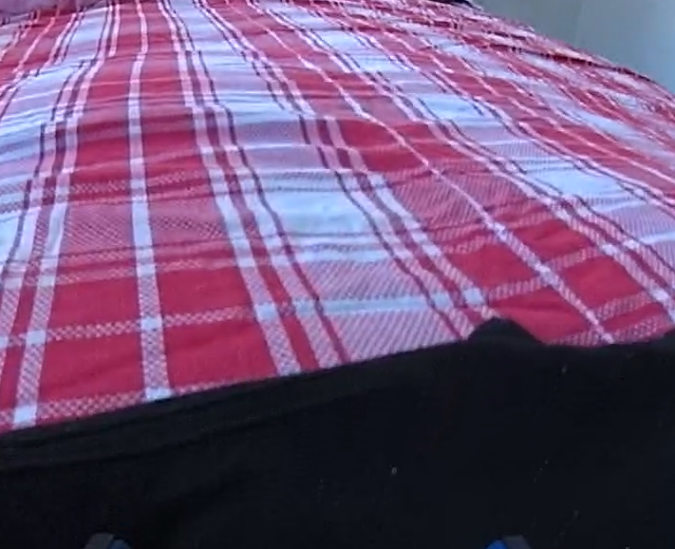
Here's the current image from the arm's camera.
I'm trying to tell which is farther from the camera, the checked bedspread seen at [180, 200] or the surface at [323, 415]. The checked bedspread seen at [180, 200] is further.
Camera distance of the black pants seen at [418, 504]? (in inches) It's 4.7in away.
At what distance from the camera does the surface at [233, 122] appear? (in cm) Approximately 37.5cm.
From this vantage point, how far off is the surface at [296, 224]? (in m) 0.270m.
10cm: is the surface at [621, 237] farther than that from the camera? Yep.
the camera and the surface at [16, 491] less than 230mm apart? Yep.
